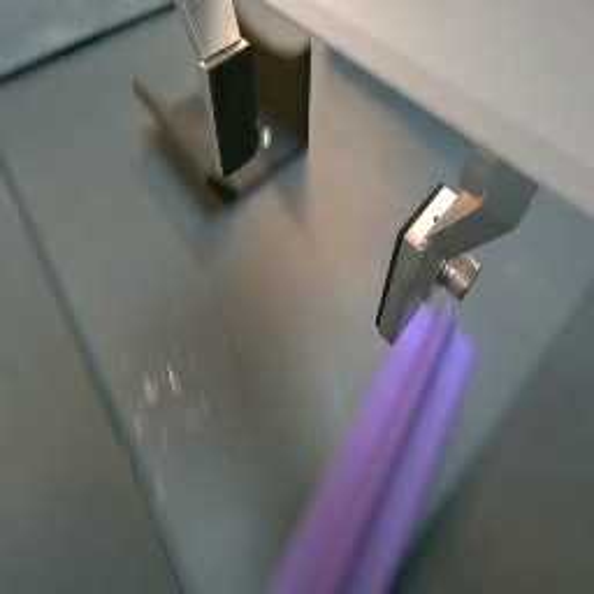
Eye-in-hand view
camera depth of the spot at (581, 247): 11.1 inches
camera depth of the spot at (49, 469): 6.9 inches
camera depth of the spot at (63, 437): 7.5 inches
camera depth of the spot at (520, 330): 9.8 inches
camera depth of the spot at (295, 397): 9.0 inches
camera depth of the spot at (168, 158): 13.0 inches
